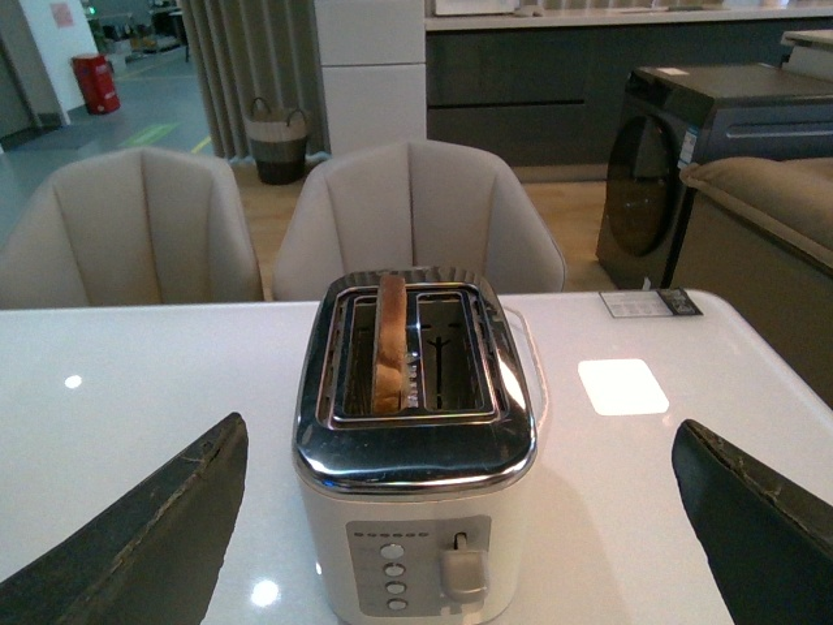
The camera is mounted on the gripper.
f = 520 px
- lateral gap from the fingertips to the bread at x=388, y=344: 27 millimetres left.
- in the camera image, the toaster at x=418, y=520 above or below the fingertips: Below.
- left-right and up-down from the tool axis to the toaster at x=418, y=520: 7 millimetres left and 174 millimetres down.
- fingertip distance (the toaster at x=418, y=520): 211 millimetres.
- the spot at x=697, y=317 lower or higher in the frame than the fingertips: Higher.
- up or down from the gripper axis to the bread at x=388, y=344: Down.
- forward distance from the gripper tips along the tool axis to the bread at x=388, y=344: 213 millimetres.
